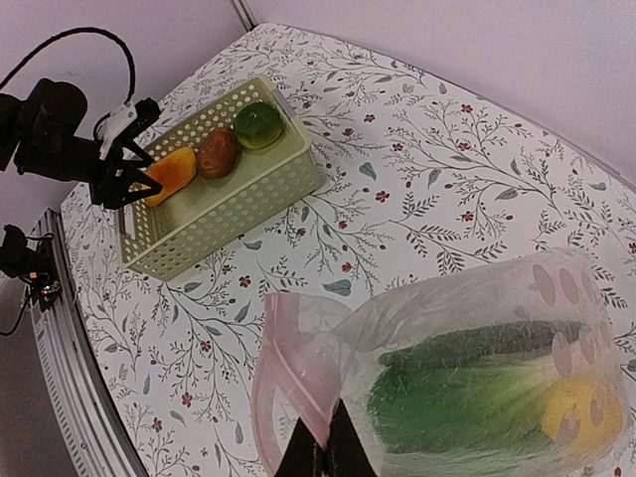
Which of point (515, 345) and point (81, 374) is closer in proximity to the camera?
point (515, 345)

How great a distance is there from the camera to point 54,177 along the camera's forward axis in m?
0.326

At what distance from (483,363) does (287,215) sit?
0.294m

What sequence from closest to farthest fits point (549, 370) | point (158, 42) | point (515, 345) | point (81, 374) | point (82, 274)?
point (549, 370), point (515, 345), point (81, 374), point (82, 274), point (158, 42)

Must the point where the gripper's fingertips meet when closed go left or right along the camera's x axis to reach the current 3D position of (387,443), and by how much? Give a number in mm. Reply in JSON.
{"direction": "right", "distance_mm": 55}

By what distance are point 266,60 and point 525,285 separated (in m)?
0.633

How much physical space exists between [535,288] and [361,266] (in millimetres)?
193

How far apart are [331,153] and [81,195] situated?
59.7 centimetres

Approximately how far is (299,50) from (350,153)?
0.329 metres

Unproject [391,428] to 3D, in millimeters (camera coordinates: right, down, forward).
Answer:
(60, 161, 249)

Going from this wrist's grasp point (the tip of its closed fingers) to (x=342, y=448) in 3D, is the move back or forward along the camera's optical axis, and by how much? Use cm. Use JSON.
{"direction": "back", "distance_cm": 2.8}

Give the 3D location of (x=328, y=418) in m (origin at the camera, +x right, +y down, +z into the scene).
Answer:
(0.002, 0.046, 0.078)

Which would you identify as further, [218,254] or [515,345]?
[218,254]

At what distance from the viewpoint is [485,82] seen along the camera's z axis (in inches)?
17.16

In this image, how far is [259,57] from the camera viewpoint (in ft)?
2.170

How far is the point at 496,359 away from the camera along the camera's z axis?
25.5cm

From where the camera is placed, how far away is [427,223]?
0.379 meters

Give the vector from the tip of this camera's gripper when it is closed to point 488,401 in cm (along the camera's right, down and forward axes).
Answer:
(13.8, 8.5, 14.1)

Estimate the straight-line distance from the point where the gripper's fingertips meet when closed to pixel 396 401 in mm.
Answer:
200

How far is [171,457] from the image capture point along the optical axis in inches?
13.04

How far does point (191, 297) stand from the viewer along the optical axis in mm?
429

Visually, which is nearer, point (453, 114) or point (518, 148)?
point (518, 148)

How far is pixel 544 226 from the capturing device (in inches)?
13.05

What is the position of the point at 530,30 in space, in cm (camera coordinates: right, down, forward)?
(25.9, -25.3, 30.7)

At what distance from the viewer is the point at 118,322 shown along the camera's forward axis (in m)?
0.448

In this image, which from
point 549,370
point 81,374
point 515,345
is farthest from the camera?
point 81,374

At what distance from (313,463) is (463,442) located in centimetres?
23.9
